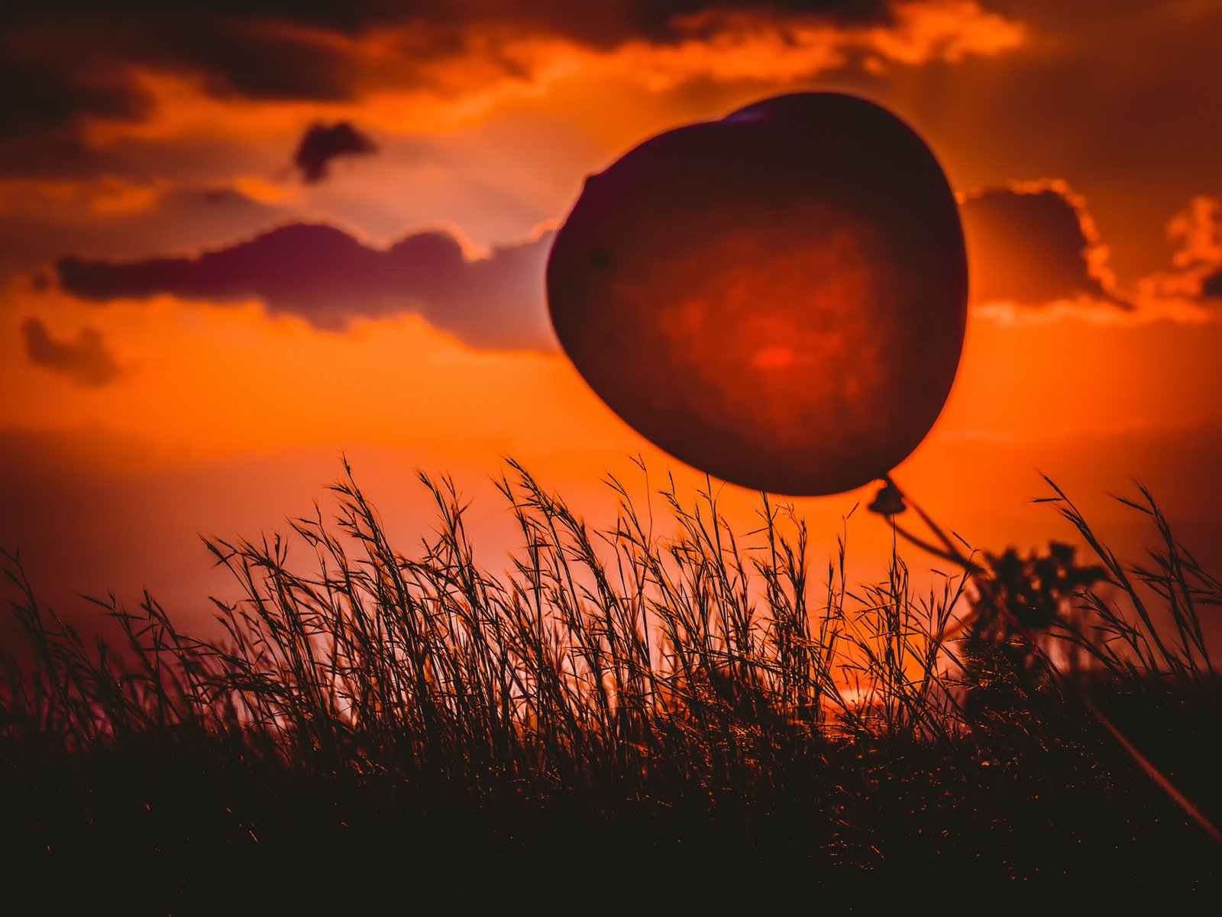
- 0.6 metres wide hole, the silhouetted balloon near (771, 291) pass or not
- Yep
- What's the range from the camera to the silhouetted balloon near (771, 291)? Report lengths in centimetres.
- Its depth is about 66 centimetres.
